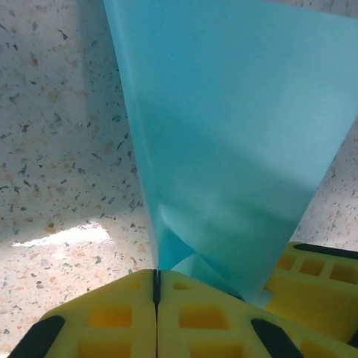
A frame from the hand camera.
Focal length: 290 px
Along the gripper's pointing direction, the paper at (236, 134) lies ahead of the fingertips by 3 centimetres.
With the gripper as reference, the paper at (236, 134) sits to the right.
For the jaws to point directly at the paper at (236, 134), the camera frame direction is up.
